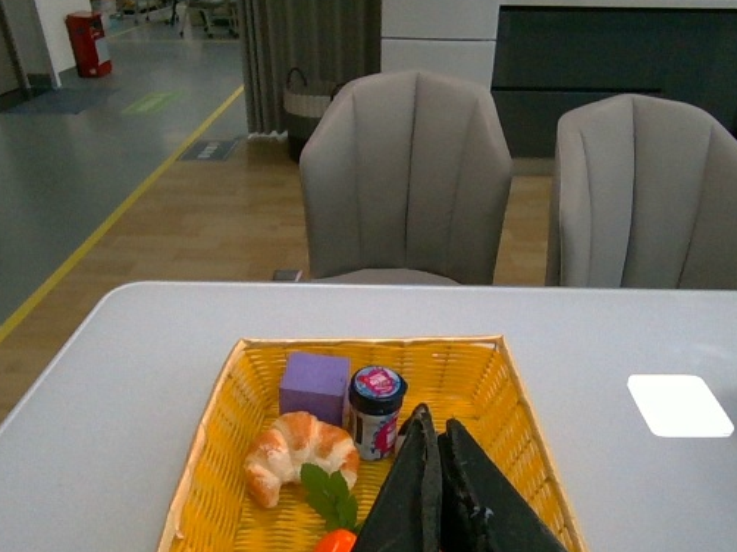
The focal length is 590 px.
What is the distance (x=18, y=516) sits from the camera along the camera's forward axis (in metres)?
0.480

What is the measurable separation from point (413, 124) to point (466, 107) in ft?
0.366

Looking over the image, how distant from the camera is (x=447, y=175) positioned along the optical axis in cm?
116.9

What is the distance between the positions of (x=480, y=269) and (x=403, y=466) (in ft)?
3.712

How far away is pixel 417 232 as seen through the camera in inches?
49.19

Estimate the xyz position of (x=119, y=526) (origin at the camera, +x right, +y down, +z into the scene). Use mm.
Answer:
(-203, 204, 466)

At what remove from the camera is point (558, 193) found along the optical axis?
3.337 feet

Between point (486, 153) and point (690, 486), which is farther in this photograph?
point (486, 153)

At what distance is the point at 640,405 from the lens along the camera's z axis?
602 mm

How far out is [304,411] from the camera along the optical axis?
1.652 ft

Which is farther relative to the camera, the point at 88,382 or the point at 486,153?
the point at 486,153

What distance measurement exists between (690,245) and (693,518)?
0.718 metres

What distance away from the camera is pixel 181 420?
584mm

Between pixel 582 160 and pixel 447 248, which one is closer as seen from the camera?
pixel 582 160

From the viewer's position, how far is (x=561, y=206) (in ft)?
3.320

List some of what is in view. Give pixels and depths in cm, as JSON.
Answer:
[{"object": "yellow tray", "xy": [210, 454], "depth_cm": 46.0}]

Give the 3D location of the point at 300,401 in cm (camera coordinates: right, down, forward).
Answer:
(-6.0, 11.1, 51.2)

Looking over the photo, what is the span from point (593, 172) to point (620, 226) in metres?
0.115
